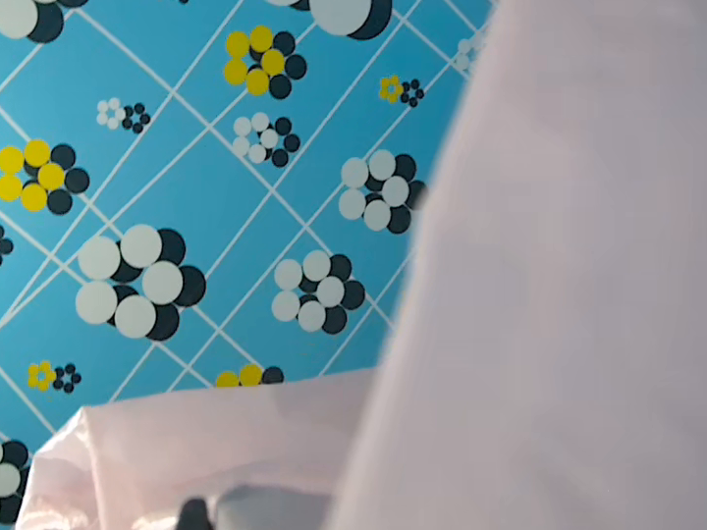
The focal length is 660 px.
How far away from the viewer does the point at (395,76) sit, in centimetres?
80.7 centimetres

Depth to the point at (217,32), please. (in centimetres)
70.6 centimetres

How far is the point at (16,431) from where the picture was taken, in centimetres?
71.1 centimetres

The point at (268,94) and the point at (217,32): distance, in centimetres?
9.0 centimetres

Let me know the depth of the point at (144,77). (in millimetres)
683 millimetres

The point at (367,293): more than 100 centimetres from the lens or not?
No

